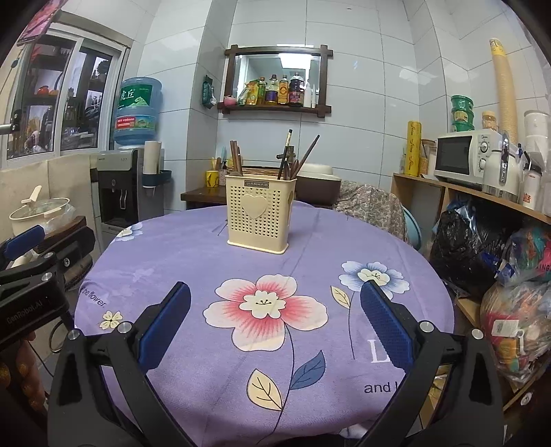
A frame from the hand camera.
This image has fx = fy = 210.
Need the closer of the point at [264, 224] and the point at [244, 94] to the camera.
point at [264, 224]

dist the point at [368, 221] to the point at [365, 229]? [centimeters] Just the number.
37.4

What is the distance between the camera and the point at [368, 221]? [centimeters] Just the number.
95.9

